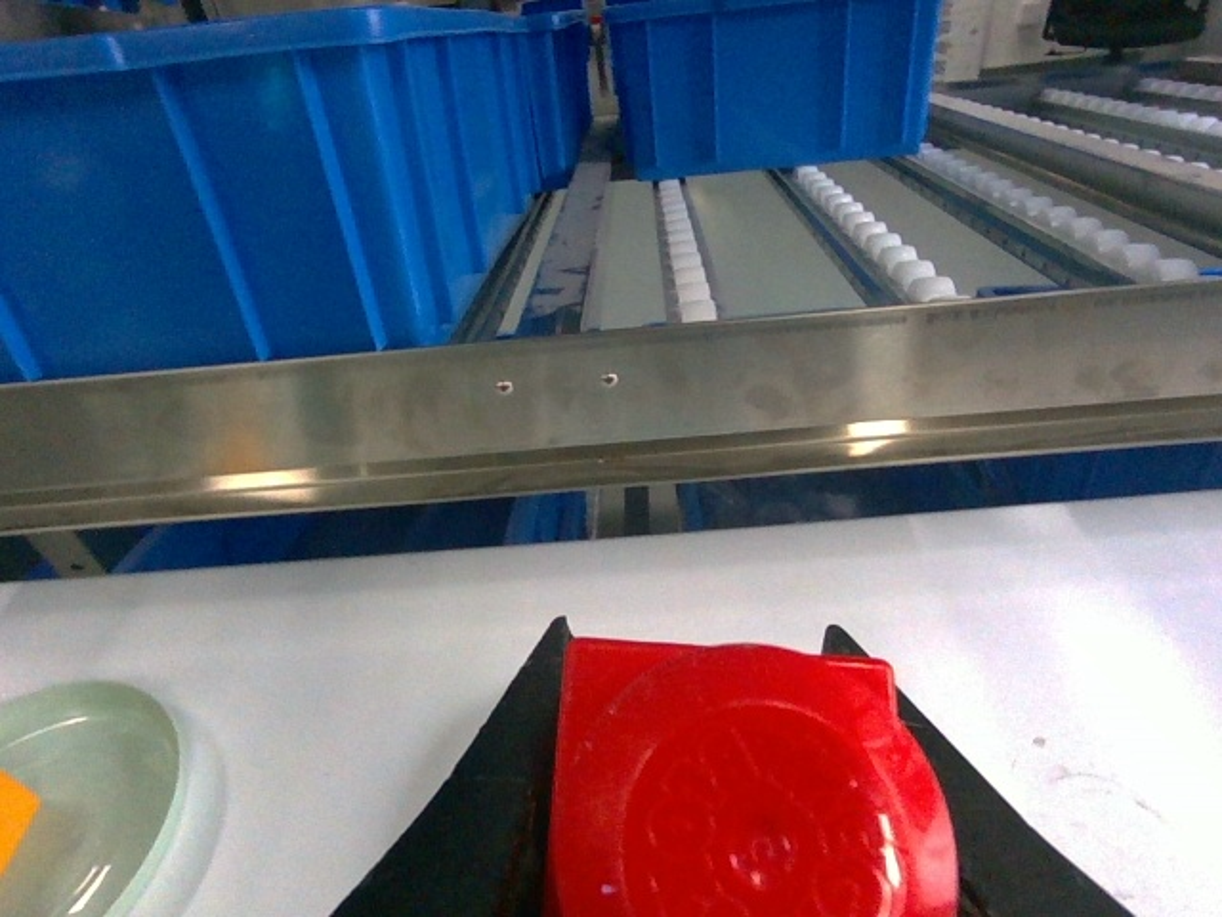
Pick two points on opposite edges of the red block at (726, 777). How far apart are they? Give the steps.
True span ≈ 3.3 cm
Endpoints: (554, 777), (936, 777)
Apparent span = 936 − 554 = 382 px
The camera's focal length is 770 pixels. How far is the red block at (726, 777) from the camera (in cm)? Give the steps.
Distance from the camera = focal length × true span / apparent span = 770 × 3.3 / 382 = 6.7 cm
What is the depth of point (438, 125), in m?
0.431
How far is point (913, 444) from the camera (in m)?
0.431
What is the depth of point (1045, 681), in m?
0.418
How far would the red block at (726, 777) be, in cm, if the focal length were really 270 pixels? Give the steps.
Distance from the camera = focal length × true span / apparent span = 270 × 3.3 / 382 = 2.3 cm
